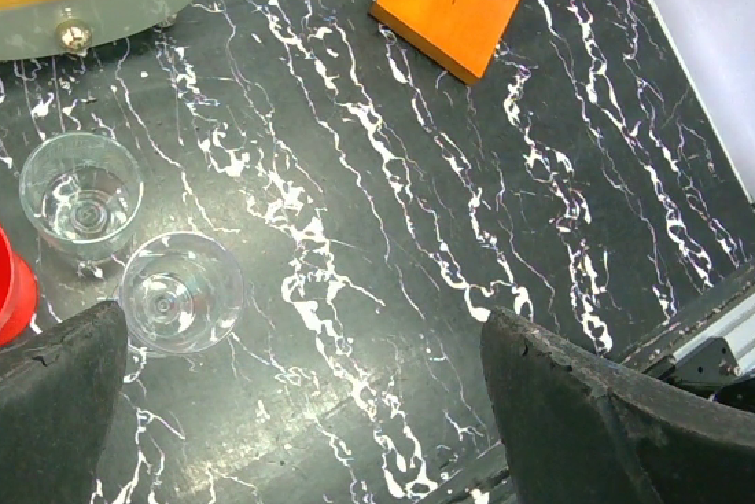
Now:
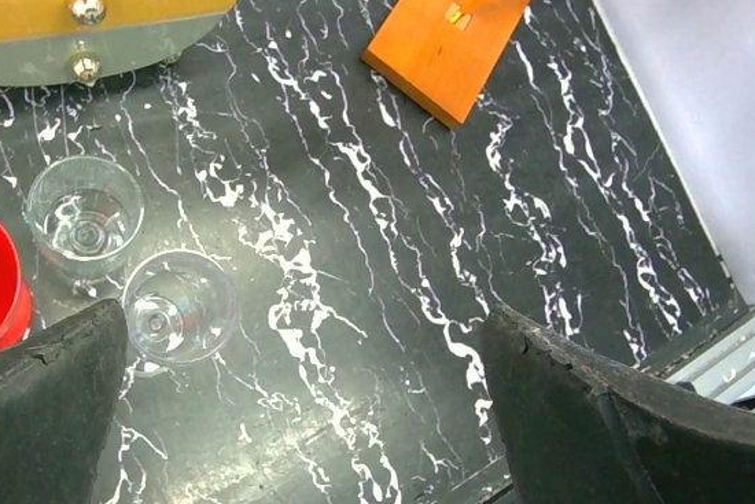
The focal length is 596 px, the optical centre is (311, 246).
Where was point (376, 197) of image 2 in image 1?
[389, 159]
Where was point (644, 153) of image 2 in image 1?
[672, 98]
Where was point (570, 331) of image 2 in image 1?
[596, 290]
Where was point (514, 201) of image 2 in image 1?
[534, 156]
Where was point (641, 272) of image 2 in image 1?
[670, 225]
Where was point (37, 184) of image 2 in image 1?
[30, 165]
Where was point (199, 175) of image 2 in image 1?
[202, 144]
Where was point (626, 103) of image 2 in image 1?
[652, 45]
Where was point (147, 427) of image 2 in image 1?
[162, 408]
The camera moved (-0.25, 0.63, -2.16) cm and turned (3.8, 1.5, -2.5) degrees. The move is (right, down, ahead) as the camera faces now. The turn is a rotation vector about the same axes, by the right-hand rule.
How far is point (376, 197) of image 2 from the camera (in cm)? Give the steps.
Match in image 1: (389, 159)
Lens distortion: small
Without the rotation = (389, 159) rotated by (-3.8, -1.5, 2.5) degrees = (375, 202)
Parallax in y = 202 - 197 = 5 px, too small to triangulate
Depth: about 56.0 cm
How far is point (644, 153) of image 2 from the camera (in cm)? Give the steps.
Match in image 1: (672, 98)
Lens distortion: small
Without the rotation = (672, 98) rotated by (-3.8, -1.5, 2.5) degrees = (652, 156)
Parallax in x = 652 - 644 = 8 px, too small to triangulate
Depth: about 69.7 cm
